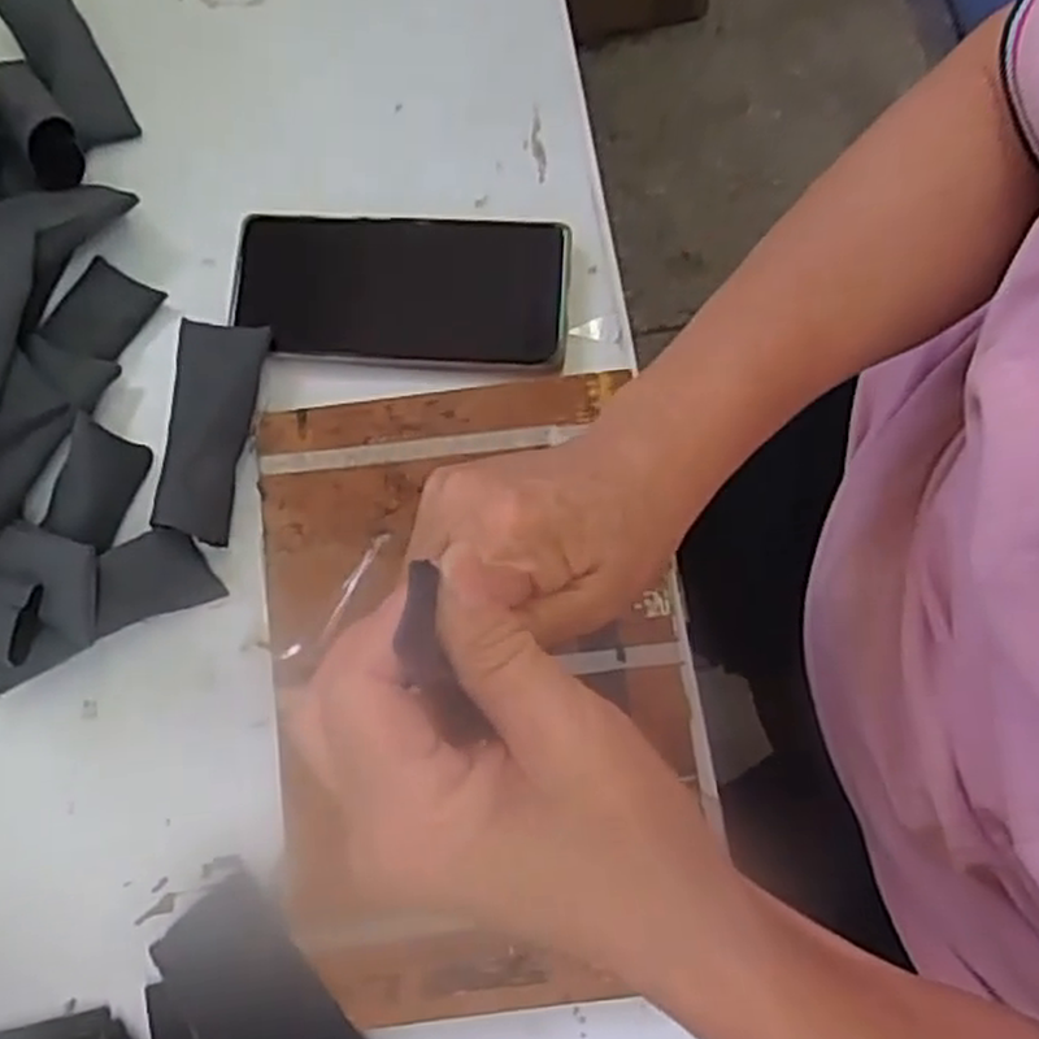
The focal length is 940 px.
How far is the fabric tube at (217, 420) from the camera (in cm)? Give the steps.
Edge pixels: (226, 327), (193, 540)
True size ≈ 9.9 cm
Apparent size = √((226 - 193)² + (540 - 327)²) = 216 px
Depth = focal length · true size / apparent size = 940 · 9.9 / 216 = 43.1 cm
